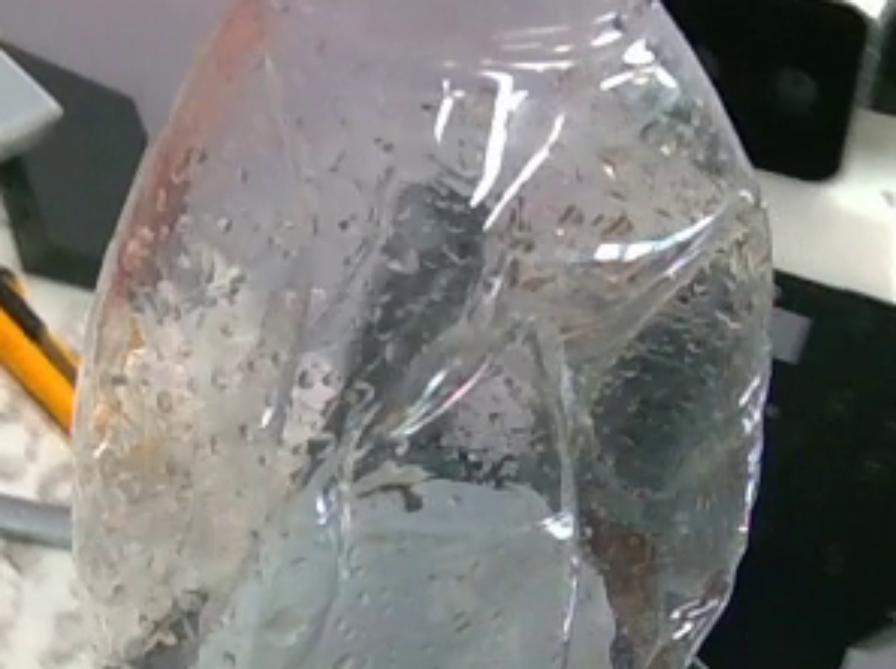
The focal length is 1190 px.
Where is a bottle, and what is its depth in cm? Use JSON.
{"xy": [420, 399], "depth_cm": 7.2}
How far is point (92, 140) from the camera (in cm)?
66.8
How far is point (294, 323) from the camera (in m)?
0.07
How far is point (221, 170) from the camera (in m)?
0.07
